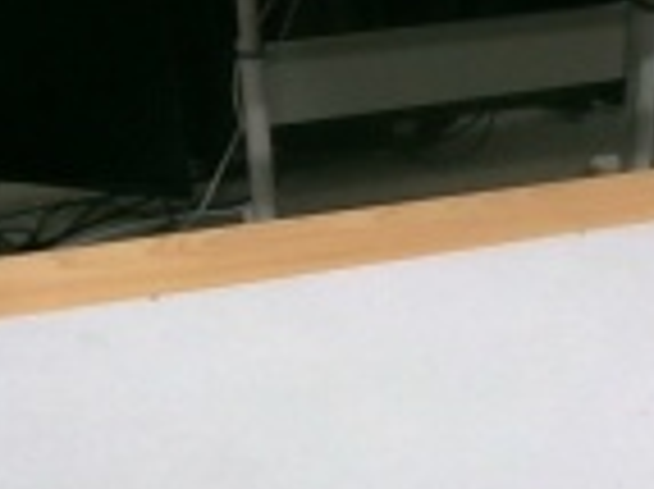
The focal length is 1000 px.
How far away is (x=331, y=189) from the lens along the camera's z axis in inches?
86.36

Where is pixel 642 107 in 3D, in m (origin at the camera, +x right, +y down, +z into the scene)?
(0.645, -0.280, 2.011)

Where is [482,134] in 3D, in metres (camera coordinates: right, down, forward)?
(0.387, -0.272, 2.458)

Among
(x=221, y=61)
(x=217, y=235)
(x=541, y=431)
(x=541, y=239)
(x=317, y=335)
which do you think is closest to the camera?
(x=541, y=431)

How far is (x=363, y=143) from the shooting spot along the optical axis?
243.3 cm

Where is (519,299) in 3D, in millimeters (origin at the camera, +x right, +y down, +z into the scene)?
(84, 24, 433)

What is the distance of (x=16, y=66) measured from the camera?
2078 millimetres

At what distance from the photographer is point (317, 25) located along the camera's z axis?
2345 millimetres

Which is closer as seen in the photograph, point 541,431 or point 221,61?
point 541,431

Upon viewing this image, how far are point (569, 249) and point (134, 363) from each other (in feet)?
0.69

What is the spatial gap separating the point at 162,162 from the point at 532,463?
187.3 centimetres

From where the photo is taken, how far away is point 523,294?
1.429 ft

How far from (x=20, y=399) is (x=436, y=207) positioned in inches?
10.35

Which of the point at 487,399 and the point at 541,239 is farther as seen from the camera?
the point at 541,239

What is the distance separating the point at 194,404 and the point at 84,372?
0.177 ft

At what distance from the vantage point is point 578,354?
39.2 cm

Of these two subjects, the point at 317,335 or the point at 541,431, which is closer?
the point at 541,431

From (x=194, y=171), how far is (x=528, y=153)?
2.570 ft

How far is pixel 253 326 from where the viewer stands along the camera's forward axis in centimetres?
42.7

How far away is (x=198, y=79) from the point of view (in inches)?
83.70

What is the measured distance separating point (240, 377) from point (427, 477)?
0.306 feet

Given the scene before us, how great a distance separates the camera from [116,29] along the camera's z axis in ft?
6.65

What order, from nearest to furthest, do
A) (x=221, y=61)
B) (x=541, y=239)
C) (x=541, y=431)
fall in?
(x=541, y=431) < (x=541, y=239) < (x=221, y=61)
